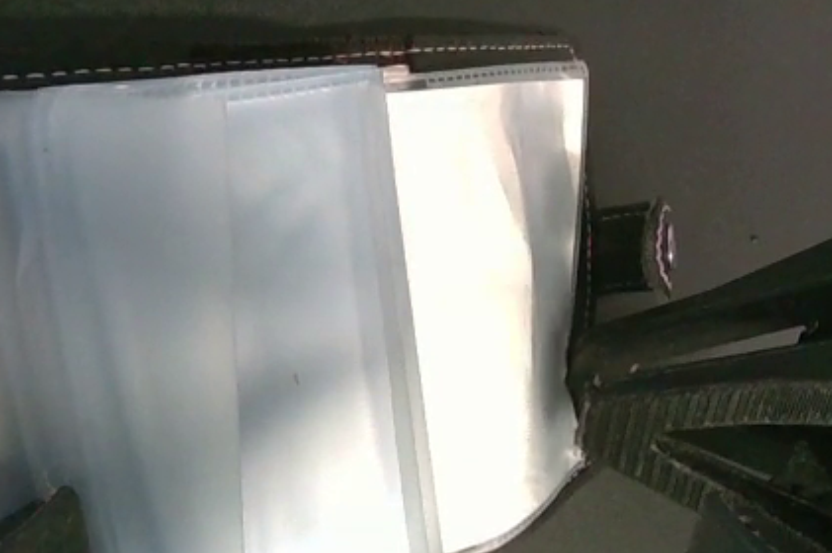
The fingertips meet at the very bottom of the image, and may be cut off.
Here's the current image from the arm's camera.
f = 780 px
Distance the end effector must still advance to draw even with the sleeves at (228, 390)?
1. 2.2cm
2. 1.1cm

2

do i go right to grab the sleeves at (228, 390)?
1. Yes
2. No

2

